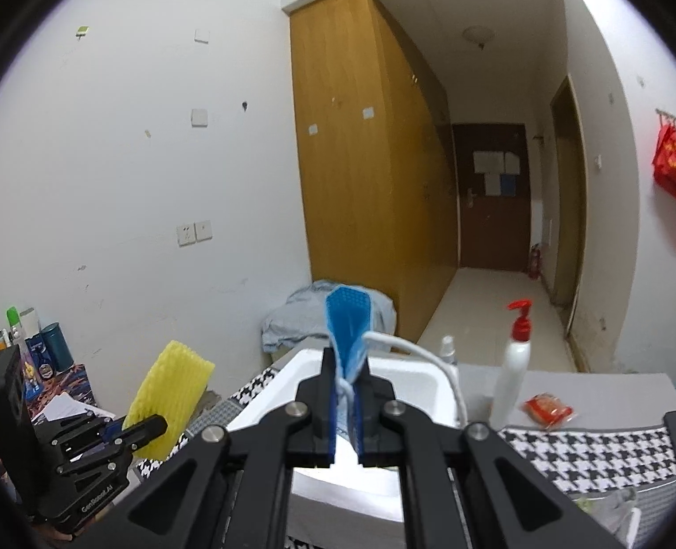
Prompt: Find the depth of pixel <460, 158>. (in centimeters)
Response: 318.5 centimeters

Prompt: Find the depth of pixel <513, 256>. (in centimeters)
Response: 315.1 centimeters

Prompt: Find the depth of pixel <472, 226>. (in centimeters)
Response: 338.1 centimeters

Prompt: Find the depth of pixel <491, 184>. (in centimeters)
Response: 306.8 centimeters

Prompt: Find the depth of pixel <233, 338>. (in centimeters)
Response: 125.5 centimeters

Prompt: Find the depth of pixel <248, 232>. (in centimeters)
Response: 130.1 centimeters

